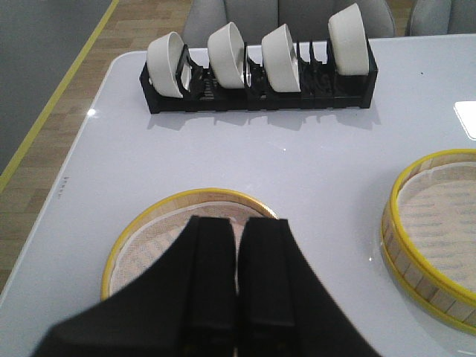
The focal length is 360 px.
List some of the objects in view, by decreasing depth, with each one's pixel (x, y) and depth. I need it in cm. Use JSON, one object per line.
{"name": "gray chair", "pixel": [307, 20], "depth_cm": 89.3}
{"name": "black dish rack", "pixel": [322, 86], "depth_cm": 66.7}
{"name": "white cup", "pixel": [163, 55], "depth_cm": 62.2}
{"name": "white cup", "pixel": [225, 47], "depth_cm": 61.8}
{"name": "white cup", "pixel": [280, 61], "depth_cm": 60.1}
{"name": "white cup", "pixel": [346, 27], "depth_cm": 58.0}
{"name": "round bamboo basket", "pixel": [155, 229], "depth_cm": 47.3}
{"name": "round bamboo basket", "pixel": [428, 225], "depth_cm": 45.1}

